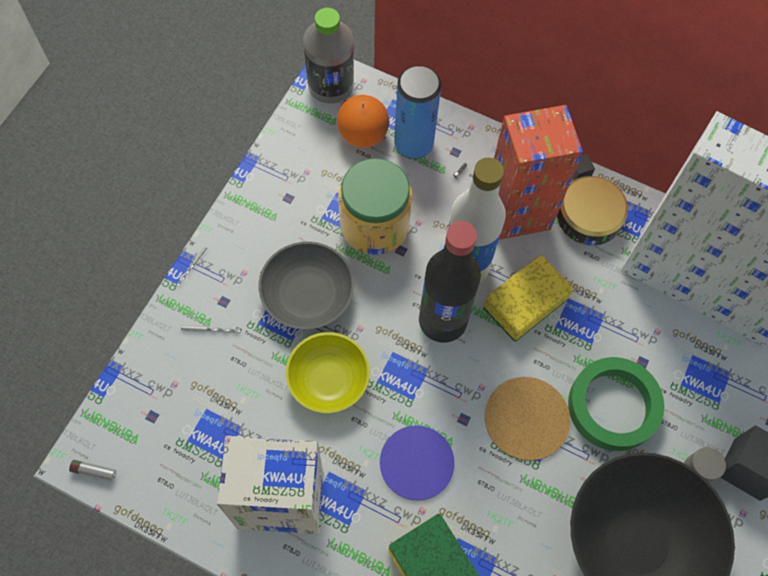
Operator: Could you estimate how far the can at column 592, row 211 is from the camera?
[A] 0.613 m
[B] 1.143 m
Robot: B
Operator: What distance separates the box at column 271, row 484 from the camera?
[A] 0.883 m
[B] 0.425 m
Robot: A
Operator: Please report the distance between the lens and the spot at pixel column 723, row 172.
[A] 0.620 m
[B] 1.859 m
[C] 0.894 m
[D] 1.289 m
Robot: C
Operator: How far does the sponge at column 527, row 298 sit from the box at column 271, row 484?
[A] 0.392 m
[B] 0.202 m
Robot: A
